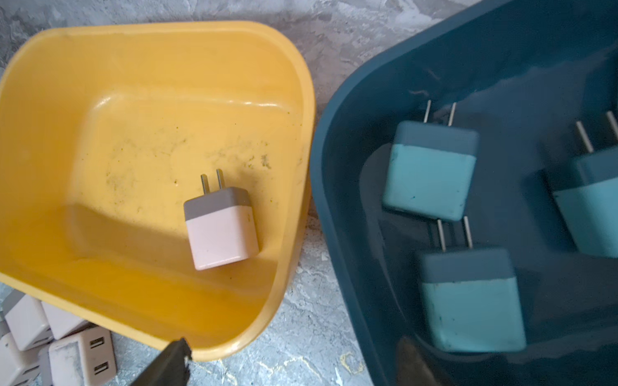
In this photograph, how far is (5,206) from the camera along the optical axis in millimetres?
205

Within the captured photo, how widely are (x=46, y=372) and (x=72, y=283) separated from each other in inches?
3.37

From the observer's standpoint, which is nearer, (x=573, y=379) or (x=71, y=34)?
(x=573, y=379)

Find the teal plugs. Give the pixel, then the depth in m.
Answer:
(430, 183), 0.150 m

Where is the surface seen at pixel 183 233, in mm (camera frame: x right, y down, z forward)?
(-101, 30, 217)

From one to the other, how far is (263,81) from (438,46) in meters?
0.11

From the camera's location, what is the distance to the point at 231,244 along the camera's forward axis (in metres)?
0.18

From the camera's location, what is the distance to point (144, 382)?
0.07 meters

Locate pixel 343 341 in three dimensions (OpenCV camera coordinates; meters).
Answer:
(0.022, 0.089, 0.177)

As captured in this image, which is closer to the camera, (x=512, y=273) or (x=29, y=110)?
(x=512, y=273)

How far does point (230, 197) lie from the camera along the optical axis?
0.594 ft

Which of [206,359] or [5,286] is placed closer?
[206,359]

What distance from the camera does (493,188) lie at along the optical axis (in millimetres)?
166

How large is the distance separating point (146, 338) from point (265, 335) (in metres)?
0.08

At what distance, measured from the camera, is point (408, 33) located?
19.4 cm

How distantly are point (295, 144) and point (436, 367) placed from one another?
15.4 centimetres

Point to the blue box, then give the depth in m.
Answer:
[514, 48], 0.152 m

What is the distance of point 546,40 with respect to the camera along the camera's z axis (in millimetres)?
152

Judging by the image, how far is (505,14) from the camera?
12.6cm
